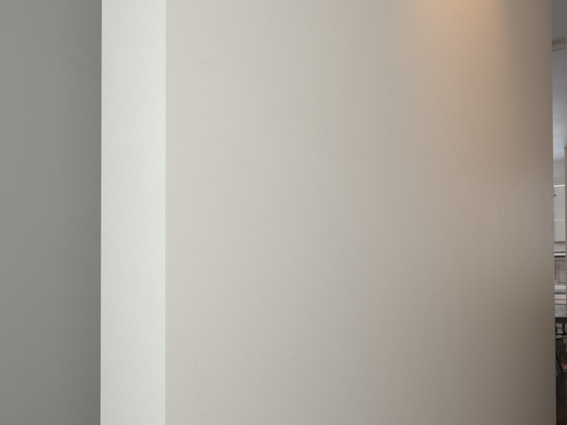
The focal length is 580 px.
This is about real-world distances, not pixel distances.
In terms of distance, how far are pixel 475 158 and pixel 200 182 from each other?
1467mm

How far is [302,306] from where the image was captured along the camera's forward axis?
1070 millimetres

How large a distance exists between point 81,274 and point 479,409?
1432mm

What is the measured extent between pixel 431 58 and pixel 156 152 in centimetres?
116

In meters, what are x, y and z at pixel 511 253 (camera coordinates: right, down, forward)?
(0.97, 0.17, 2.48)

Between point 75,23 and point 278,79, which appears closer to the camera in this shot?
point 278,79

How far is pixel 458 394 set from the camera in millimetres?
1810

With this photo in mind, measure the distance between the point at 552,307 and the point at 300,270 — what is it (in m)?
2.67

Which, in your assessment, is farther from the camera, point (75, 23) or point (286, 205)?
point (75, 23)

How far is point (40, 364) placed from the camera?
1705mm

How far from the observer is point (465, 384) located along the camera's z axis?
187cm

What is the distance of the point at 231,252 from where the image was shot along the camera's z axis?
2.98 ft

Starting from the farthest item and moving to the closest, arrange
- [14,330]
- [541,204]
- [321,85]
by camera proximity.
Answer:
[541,204], [14,330], [321,85]

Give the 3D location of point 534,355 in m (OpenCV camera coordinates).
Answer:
(1.23, 0.70, 2.81)

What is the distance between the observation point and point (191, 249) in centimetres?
83

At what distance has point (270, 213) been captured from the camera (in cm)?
100

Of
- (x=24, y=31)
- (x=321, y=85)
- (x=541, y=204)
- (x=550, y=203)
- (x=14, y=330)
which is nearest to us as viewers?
(x=321, y=85)

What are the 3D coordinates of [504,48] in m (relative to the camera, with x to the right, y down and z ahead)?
(0.92, -0.68, 2.51)

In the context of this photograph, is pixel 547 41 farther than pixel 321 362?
Yes

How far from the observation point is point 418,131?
5.32 feet

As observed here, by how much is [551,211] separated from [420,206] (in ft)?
6.79

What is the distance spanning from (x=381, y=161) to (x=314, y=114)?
314 millimetres

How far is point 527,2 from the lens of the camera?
9.68 ft
